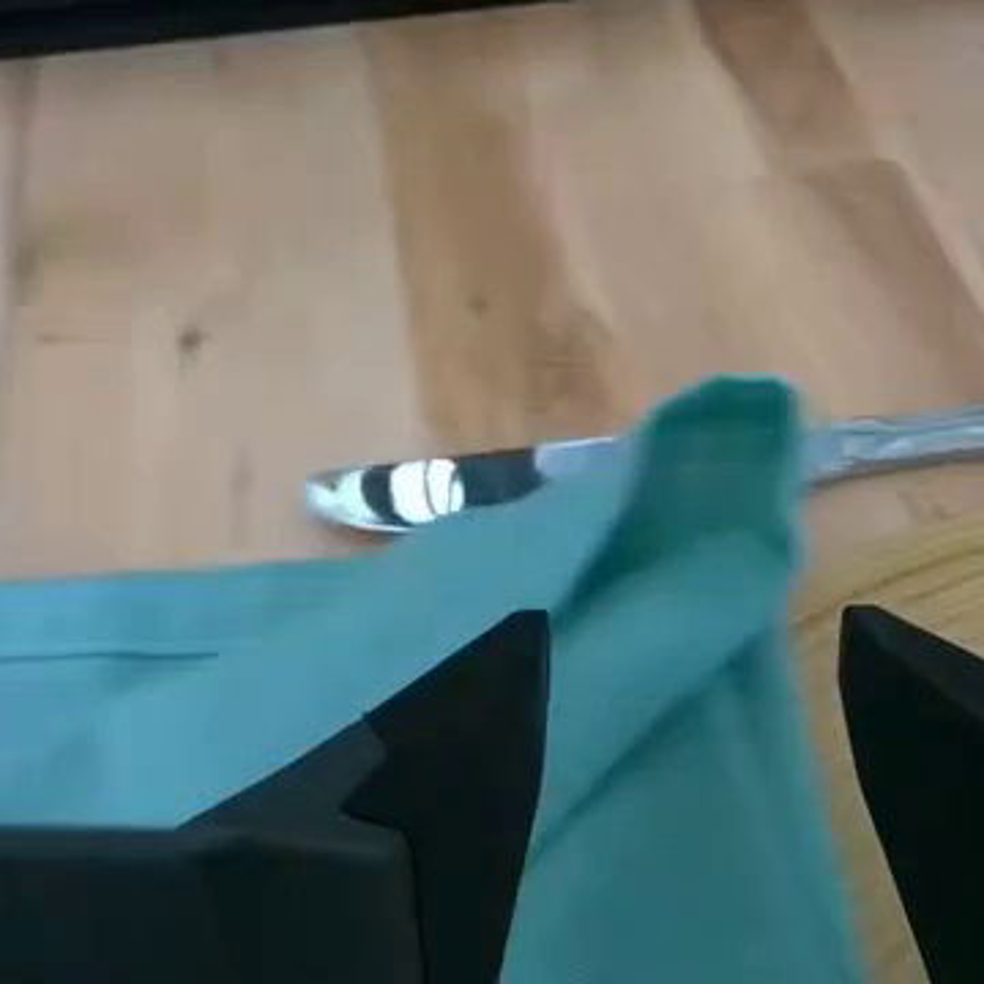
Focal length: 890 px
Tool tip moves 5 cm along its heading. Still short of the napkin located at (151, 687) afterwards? No
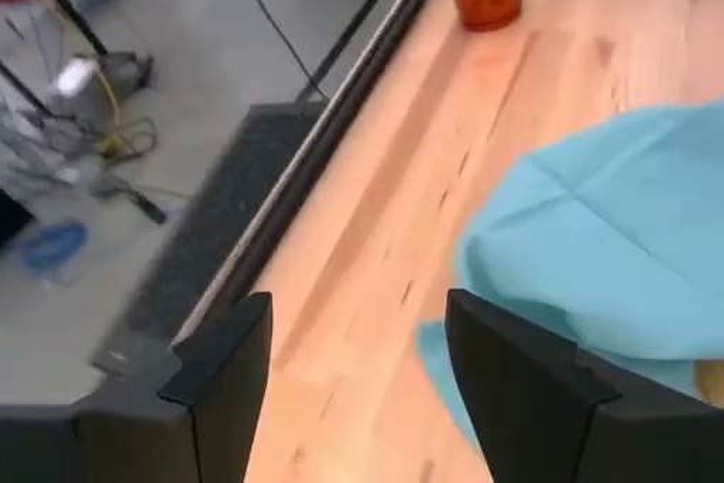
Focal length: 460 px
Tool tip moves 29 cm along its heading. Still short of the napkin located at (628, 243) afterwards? No
